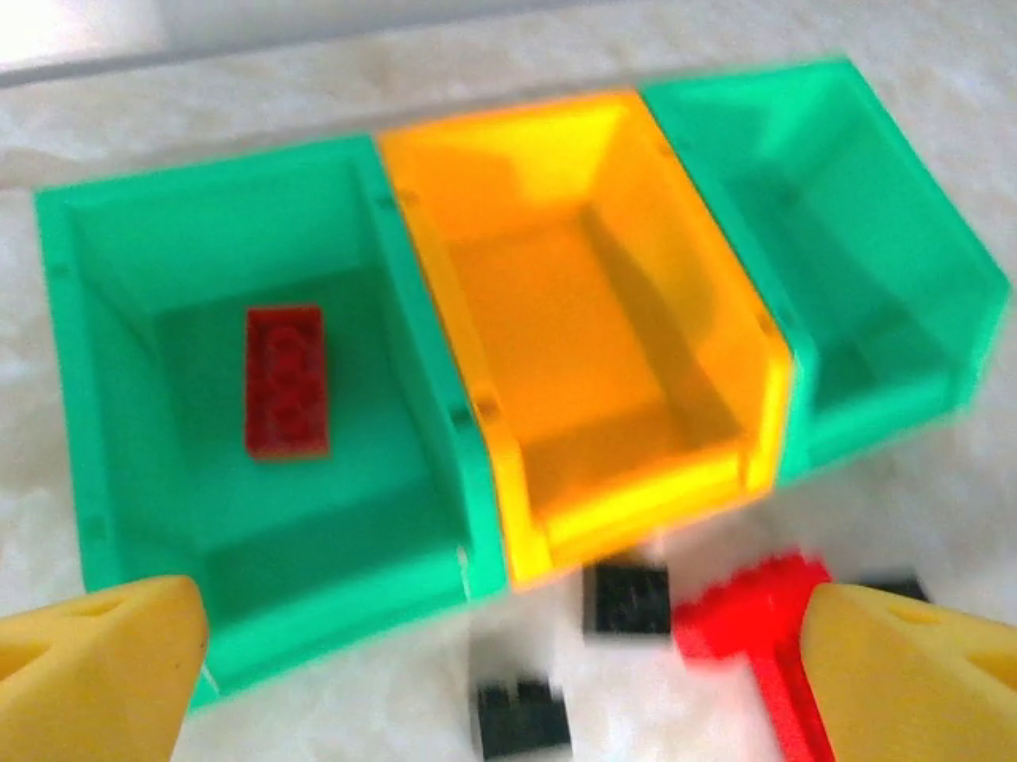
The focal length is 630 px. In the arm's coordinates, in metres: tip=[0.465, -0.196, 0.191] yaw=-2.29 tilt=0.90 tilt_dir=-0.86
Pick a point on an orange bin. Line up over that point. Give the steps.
Orange bin: at (588, 334)
Going straight down, the gripper lands at: (422, 652)
Error right in the image ≈ 0.073 m
Error up in the image ≈ 0.148 m
Image right, in the arm's axes = (cos(yaw), sin(yaw)) = (cos(-2.29), sin(-2.29)) = (-0.659, -0.752)
Image up, in the arm's axes = (-sin(yaw), cos(yaw)) = (0.752, -0.659)
Move = error right * image right + error up * image up = 0.073 * (-0.659, -0.752) + 0.148 * (0.752, -0.659) = (0.063, -0.152) m
Goal = tip + move = (0.465, -0.196) + (0.063, -0.152) = (0.528, -0.348) m
Length of the move = sqrt(0.063^2 + (-0.152)^2) = 0.165 m
Already lined up (within 0.02 m)? 0.165 >= 0.02, so no
